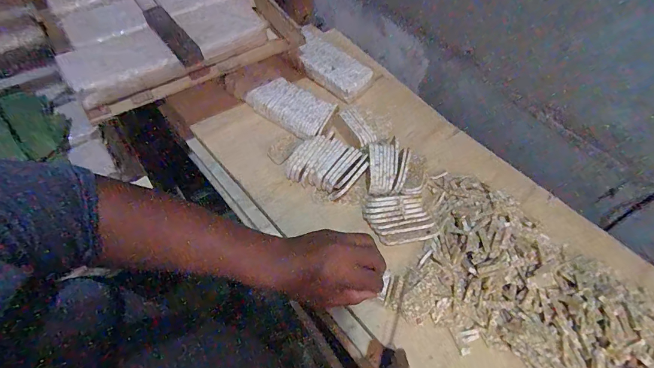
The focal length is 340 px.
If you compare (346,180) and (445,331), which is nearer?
(445,331)

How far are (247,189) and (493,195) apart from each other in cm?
40.2

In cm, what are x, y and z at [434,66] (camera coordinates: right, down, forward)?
(23.1, -25.3, 73.4)

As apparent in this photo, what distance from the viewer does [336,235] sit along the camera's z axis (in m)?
0.412

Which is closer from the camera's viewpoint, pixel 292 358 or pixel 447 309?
pixel 292 358

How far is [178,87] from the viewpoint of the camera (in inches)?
20.49

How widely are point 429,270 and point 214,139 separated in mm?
428

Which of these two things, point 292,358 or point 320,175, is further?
point 320,175

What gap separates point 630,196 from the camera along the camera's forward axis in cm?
57.6

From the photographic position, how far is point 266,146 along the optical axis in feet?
1.999

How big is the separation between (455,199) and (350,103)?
0.279 m

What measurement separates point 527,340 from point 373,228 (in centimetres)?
24.1

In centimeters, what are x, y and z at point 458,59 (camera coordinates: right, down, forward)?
(27.2, -25.8, 70.7)

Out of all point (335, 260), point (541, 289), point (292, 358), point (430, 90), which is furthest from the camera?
point (430, 90)

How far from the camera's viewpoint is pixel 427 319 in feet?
1.506

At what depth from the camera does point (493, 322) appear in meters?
0.451

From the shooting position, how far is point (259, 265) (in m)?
0.385

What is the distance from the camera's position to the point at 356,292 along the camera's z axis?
15.67 inches

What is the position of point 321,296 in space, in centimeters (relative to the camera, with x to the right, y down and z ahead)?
(-0.6, 12.7, 38.5)

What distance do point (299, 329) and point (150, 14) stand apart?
506mm

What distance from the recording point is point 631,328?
0.398 meters

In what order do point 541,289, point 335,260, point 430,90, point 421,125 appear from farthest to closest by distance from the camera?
point 430,90, point 421,125, point 541,289, point 335,260

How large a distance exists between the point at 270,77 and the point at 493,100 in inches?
18.30
